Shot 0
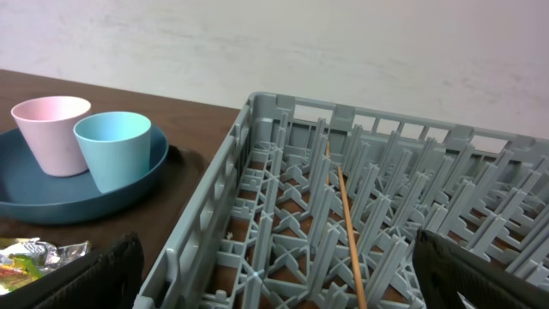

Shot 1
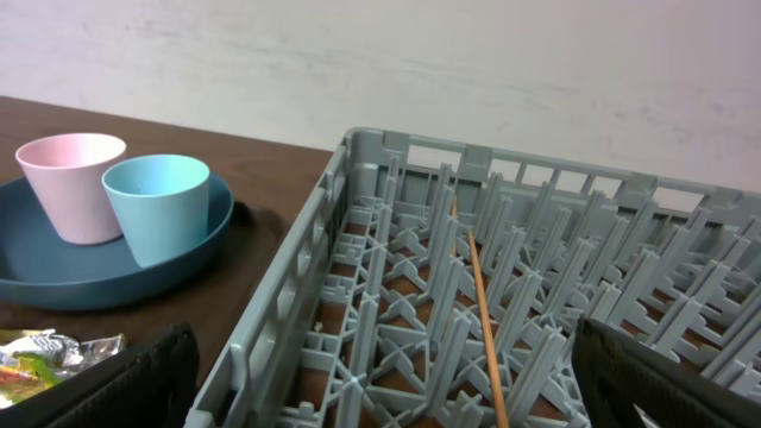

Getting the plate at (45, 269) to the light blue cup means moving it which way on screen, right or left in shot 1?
right
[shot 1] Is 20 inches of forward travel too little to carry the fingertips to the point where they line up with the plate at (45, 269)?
No
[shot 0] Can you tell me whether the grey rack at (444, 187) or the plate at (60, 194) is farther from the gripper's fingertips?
grey rack
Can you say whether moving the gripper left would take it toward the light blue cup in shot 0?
Yes
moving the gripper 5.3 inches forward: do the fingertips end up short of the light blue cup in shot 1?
Yes
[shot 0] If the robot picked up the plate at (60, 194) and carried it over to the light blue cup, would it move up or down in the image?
up
